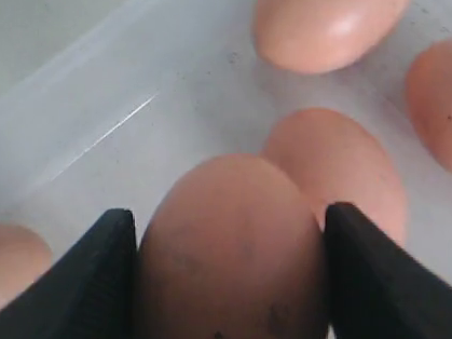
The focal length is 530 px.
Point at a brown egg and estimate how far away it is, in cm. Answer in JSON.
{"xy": [231, 301], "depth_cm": 9.8}
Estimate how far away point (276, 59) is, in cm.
17.8
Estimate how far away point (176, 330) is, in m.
0.10
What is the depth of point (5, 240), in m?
0.16
